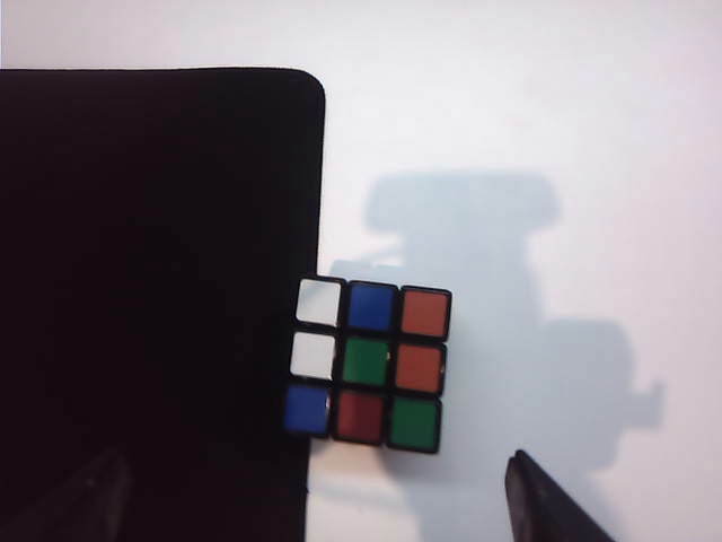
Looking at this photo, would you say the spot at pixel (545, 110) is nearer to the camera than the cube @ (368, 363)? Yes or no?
no
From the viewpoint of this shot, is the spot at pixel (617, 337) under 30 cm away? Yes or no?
yes
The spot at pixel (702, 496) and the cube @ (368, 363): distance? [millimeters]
roughly 161 mm
